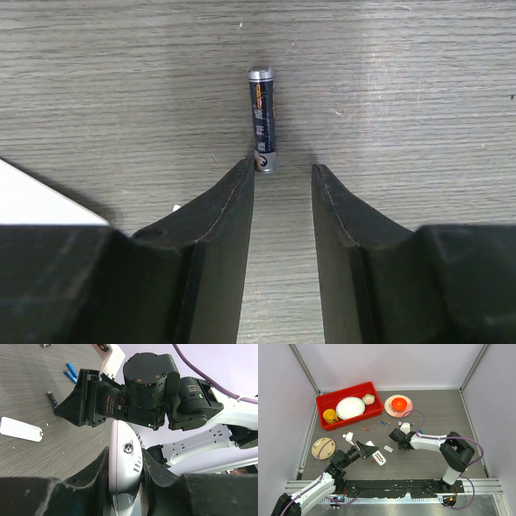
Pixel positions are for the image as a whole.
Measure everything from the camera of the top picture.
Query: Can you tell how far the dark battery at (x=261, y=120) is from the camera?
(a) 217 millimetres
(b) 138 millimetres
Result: (b) 138 millimetres
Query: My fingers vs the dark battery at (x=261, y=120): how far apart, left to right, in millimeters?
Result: left: 8 millimetres
